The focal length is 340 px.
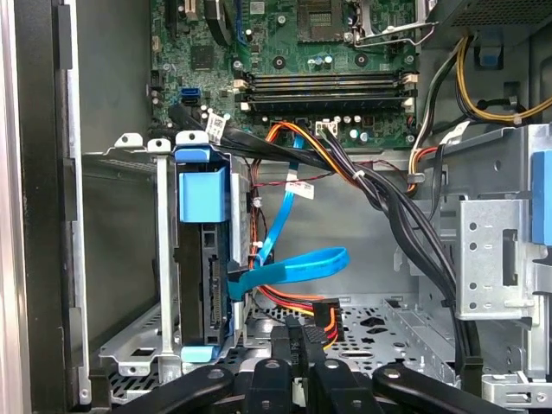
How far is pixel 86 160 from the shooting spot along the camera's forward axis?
0.186 m

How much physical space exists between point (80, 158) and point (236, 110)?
17.2cm

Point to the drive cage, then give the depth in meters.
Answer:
(130, 346), 0.200 meters

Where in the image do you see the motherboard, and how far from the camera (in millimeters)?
(319,85), 308 millimeters

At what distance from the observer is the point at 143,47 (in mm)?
303

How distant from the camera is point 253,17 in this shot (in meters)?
0.317

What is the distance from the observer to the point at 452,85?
1.041 ft

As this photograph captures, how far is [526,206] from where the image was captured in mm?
169

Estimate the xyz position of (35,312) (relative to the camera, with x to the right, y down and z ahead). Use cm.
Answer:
(-11.9, 5.2, 16.7)

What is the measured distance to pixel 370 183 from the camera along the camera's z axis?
25.9 centimetres

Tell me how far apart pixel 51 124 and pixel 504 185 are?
0.781 ft

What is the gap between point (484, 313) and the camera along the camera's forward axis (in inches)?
6.73

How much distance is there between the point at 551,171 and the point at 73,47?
0.784 feet

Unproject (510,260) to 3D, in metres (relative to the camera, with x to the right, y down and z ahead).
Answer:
(0.117, 0.027, 0.170)

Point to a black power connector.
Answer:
(321, 321)

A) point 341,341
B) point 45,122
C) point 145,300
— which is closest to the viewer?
point 45,122

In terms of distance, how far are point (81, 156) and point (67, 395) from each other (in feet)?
0.402

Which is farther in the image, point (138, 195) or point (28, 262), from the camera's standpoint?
point (138, 195)

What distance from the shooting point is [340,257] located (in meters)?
0.196

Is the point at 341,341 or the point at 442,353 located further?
the point at 341,341
